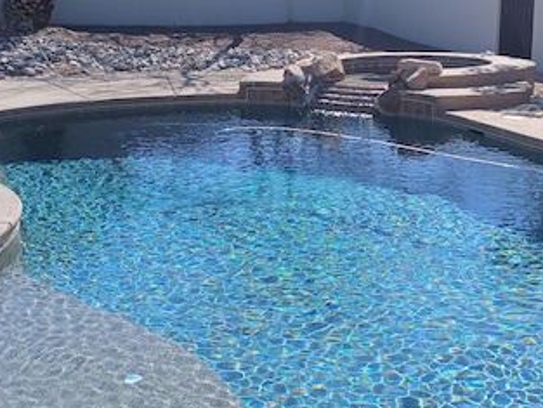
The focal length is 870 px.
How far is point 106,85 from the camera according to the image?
14.6m

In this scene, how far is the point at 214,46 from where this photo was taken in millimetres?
18288

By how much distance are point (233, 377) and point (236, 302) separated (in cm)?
110

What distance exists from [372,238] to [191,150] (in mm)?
4072

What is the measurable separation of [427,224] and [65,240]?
3161 millimetres

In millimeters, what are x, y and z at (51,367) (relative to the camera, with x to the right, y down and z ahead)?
(-1272, 946, 5171)

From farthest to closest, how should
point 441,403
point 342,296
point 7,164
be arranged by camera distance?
1. point 7,164
2. point 342,296
3. point 441,403

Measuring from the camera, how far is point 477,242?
7.21 meters

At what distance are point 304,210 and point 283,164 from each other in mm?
1872

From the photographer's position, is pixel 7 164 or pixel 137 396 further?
pixel 7 164

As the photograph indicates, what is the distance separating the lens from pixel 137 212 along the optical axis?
27.4 feet

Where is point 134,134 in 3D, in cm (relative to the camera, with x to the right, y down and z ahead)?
(-184, -94, 1188)

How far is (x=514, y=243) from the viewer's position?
281 inches

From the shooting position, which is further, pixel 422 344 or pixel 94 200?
pixel 94 200

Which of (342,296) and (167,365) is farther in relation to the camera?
(342,296)

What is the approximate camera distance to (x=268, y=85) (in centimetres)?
1351

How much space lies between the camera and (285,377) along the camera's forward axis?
5107 mm

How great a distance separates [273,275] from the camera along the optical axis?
6.66 metres

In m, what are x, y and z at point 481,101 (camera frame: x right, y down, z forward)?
(2.95, -1.44, 12.02)

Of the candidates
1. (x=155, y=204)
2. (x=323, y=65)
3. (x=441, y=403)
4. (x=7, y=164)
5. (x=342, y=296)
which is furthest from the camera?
(x=323, y=65)

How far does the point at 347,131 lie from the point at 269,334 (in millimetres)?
6585

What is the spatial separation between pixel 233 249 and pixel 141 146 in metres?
4.26

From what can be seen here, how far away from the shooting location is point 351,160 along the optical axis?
1015 centimetres
